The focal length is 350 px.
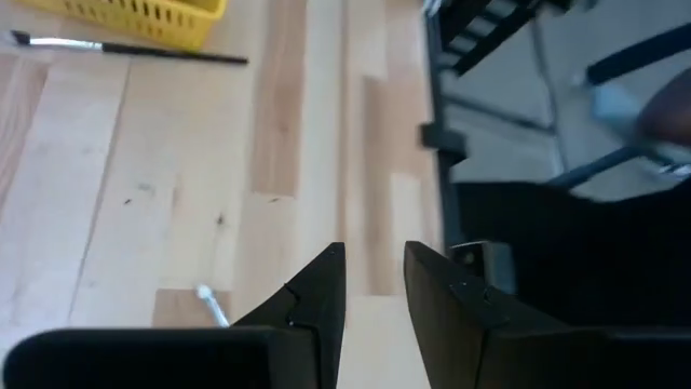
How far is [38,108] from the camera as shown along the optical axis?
22.7 centimetres

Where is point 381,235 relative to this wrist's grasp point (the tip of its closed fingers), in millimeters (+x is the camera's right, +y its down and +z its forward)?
(20, 13, 198)

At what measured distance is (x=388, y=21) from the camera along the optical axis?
0.394m

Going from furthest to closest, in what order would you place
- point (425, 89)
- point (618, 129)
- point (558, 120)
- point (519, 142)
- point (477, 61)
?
point (558, 120) → point (519, 142) → point (618, 129) → point (477, 61) → point (425, 89)

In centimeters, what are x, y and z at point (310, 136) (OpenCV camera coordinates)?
(-3.3, -5.4, 30.7)

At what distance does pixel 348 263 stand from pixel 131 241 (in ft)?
0.513

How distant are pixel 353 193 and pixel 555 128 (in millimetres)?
2114

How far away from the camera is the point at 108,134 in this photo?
9.46 inches

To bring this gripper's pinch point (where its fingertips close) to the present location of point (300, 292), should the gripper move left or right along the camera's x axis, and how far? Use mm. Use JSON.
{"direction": "left", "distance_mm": 20}

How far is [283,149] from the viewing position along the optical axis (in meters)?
0.292

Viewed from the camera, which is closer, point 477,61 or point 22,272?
point 22,272

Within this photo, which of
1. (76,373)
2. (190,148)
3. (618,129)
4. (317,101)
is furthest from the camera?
(618,129)

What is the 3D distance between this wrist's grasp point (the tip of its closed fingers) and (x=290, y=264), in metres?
0.169

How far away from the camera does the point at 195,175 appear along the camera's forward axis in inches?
10.11

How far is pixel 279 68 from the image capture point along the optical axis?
1.031ft

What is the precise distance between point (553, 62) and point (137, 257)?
262.7cm

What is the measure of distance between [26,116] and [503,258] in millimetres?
357

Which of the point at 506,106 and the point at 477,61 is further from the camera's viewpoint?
the point at 506,106

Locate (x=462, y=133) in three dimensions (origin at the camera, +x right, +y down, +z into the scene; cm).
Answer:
(12.5, -7.1, 37.9)

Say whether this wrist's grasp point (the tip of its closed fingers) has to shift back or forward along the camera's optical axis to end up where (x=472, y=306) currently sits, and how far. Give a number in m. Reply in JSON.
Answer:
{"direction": "back", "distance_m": 0.044}

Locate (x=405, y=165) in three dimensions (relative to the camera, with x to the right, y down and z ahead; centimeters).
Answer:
(5.6, -3.2, 34.2)

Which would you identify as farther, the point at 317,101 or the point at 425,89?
the point at 425,89

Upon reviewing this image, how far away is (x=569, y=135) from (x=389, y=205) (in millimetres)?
2164

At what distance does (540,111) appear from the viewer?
6.415 ft

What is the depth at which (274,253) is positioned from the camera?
0.264 meters

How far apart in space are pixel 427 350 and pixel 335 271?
0.100 feet

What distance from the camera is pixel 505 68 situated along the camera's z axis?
1.949 metres
